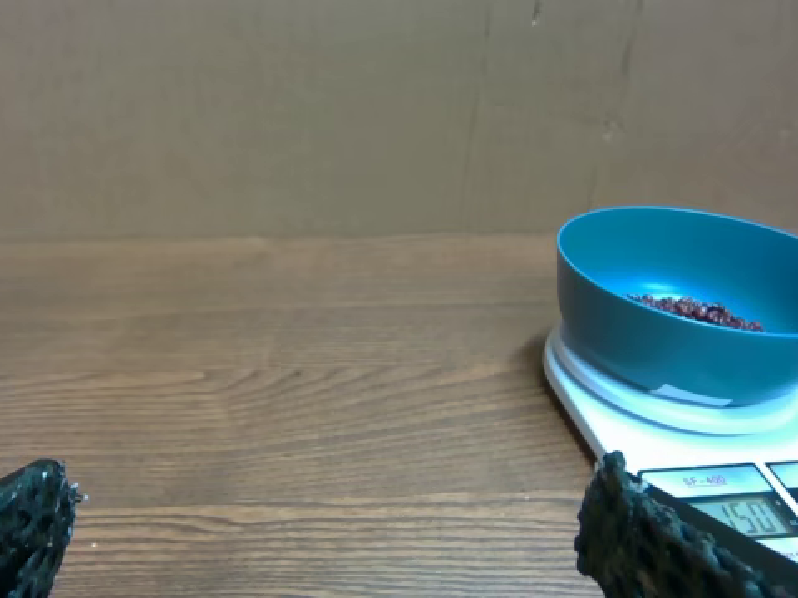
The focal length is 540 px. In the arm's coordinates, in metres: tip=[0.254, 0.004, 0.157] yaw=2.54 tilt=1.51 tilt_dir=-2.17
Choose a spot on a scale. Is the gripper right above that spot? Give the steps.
Scale: pixel (733, 497)
Going straight down, the gripper lands: below the image
Offset right in the image ~ 0.206 m
Offset up in the image ~ 0.126 m
Image right, in the arm's axes = (cos(yaw), sin(yaw)) = (cos(2.54), sin(2.54)) = (-0.824, 0.566)
Image up, in the arm's axes = (-sin(yaw), cos(yaw)) = (-0.566, -0.824)
Move = offset right * image right + offset up * image up = 0.206 * (-0.824, 0.566) + 0.126 * (-0.566, -0.824) = (-0.241, 0.013) m
New position = tip + move = (0.254, 0.004) + (-0.241, 0.013) = (0.013, 0.017) m
Distance to move = sqrt((-0.241)**2 + 0.013**2) = 0.241 m
Lined up (within 0.02 m)? 0.241 >= 0.02, so no
